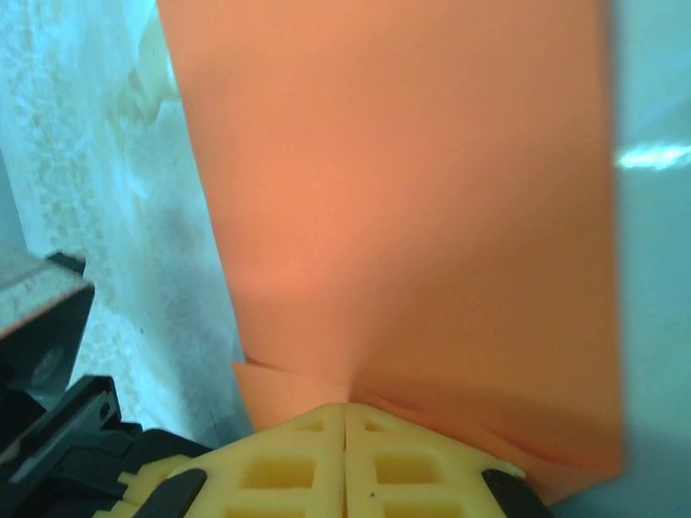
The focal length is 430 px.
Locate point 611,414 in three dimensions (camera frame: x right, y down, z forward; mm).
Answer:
(34, 19, 54)

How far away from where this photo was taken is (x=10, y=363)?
7.8cm

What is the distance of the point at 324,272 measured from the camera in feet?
0.29

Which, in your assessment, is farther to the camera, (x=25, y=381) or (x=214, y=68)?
(x=214, y=68)

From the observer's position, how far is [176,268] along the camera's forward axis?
0.16m

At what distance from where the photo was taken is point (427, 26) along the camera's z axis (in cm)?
6.2

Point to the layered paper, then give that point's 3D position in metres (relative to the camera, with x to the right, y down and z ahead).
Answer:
(400,194), at (0.009, -0.012, 0.071)

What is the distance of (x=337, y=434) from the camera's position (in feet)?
0.24

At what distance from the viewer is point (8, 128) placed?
16.38 inches

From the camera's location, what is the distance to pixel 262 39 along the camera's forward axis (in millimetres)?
90

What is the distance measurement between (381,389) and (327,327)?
0.058ft

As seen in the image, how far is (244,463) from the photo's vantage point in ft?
0.22

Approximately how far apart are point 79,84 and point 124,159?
0.06m

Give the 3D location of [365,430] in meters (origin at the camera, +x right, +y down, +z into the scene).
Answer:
(0.004, 0.030, 0.077)

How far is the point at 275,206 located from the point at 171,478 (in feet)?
0.19

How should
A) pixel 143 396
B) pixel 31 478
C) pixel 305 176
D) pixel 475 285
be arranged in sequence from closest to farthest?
pixel 475 285 < pixel 305 176 < pixel 31 478 < pixel 143 396

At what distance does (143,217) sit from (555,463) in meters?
0.17

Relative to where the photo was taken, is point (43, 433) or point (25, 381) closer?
point (25, 381)
